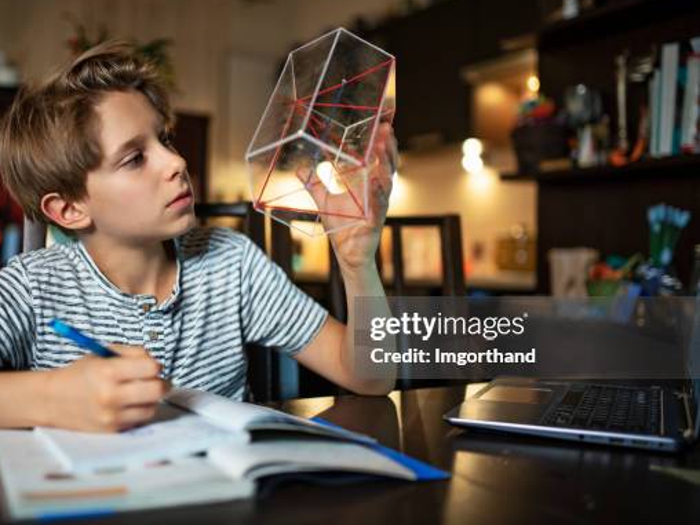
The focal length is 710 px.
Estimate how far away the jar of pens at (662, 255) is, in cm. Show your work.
Endpoints: (668, 204), (656, 296)
Real size ~ 22.9 cm
Apparent size = sqrt((668 - 656)**2 + (296 - 204)**2) = 93 px
Depth = focal length * real size / apparent size = 710 * 22.9 / 93 = 174.8 cm
